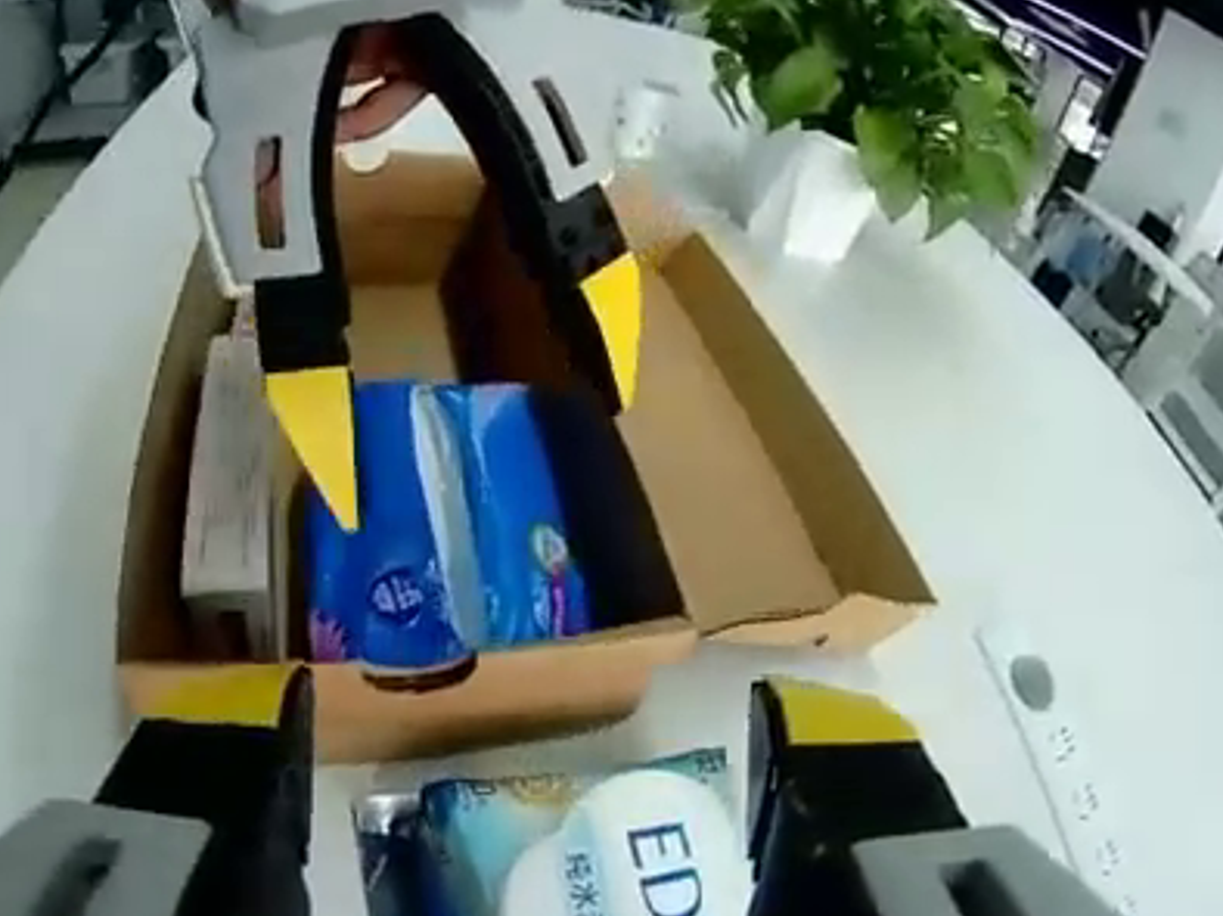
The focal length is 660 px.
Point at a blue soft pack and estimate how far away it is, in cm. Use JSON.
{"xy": [457, 563], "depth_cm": 20.0}
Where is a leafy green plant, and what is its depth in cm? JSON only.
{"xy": [836, 45], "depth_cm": 43.6}
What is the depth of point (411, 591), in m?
0.189
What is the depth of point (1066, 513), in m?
0.387
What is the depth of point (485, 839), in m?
0.139
